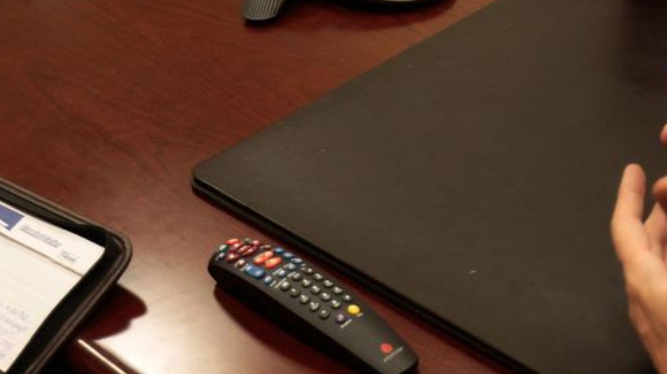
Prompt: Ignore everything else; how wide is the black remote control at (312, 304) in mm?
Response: 45 millimeters

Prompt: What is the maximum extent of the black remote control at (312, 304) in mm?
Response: 165 millimeters

